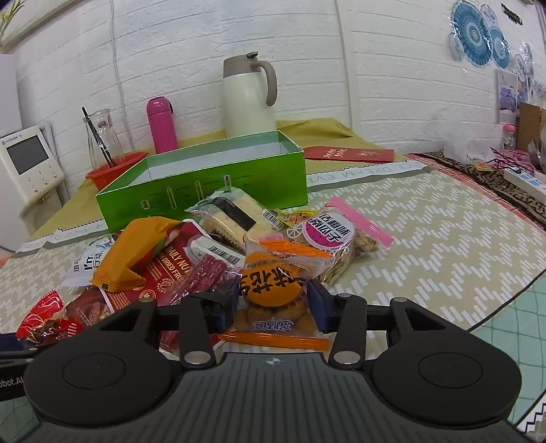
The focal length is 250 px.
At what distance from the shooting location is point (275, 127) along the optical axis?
62.4 cm

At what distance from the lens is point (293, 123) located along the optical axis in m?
0.697

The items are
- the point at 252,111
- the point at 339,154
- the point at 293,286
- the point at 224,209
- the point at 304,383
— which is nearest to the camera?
the point at 304,383

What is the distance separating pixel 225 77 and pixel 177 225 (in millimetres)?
502

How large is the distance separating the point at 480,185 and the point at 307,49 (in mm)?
609

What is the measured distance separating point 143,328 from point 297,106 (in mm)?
740

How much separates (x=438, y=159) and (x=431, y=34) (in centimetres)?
50.6

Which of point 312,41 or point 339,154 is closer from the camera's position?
point 339,154

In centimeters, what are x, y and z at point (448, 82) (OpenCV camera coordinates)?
(68.0, -54.2, 70.3)

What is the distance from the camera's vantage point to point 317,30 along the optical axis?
1.940ft

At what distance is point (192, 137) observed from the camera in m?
0.685

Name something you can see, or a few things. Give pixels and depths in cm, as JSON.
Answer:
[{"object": "red envelope", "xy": [348, 154], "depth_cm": 51.4}, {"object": "open green box", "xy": [205, 184], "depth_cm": 29.4}, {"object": "round orange label", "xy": [270, 286], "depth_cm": 12.9}, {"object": "pink-sealed seed bag", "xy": [338, 235], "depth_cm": 19.7}]

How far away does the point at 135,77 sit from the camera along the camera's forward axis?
1.861 ft

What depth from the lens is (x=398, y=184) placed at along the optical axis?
0.349 meters

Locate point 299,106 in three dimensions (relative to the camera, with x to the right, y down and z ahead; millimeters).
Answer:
(76, -339, 697)

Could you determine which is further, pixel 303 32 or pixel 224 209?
pixel 303 32

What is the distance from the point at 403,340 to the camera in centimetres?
5.9

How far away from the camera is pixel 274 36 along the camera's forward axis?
58.8 cm
